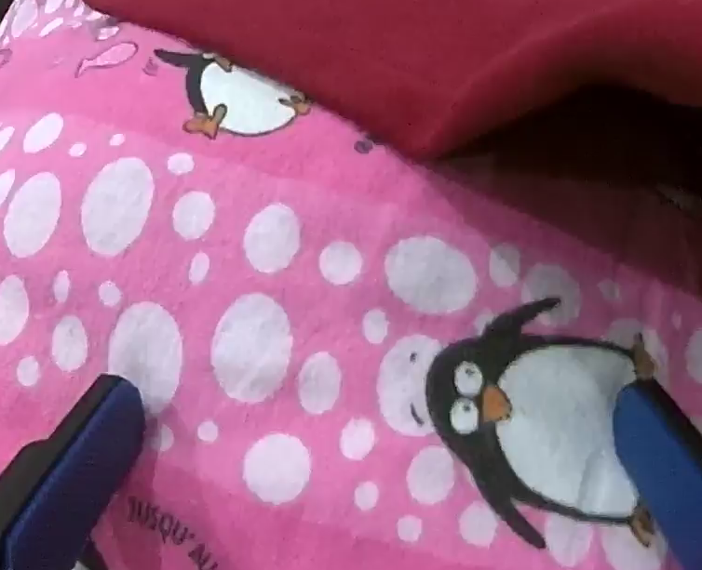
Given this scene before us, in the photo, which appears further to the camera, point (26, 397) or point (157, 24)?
point (157, 24)

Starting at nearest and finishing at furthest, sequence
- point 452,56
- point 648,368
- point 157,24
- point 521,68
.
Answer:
1. point 521,68
2. point 648,368
3. point 452,56
4. point 157,24

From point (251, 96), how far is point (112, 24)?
3.20 inches

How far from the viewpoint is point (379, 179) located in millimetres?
130

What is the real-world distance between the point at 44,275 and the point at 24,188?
0.027 m

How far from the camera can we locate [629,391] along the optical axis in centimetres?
9.9

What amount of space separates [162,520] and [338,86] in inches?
4.27

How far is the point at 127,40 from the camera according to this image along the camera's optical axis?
16.1 centimetres

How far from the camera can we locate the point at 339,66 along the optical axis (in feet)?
0.456

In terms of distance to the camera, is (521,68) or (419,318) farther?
(419,318)

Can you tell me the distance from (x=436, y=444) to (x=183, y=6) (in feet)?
0.495

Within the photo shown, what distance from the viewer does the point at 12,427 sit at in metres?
0.108

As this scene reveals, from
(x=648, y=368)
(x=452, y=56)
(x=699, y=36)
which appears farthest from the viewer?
(x=452, y=56)

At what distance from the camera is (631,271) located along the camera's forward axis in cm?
11.8

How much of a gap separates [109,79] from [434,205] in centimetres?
10.1

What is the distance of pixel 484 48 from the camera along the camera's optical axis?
127 mm

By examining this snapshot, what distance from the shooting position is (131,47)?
15.5 cm

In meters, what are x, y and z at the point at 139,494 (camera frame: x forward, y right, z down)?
(0.104, -0.042, 0.043)

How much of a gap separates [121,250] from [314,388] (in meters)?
0.054

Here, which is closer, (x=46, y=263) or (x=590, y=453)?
(x=590, y=453)

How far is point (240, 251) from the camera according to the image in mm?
123

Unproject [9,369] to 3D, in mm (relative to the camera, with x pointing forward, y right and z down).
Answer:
(114, -78, 21)

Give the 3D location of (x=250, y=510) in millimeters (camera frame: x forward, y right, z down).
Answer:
(102, -19, 43)
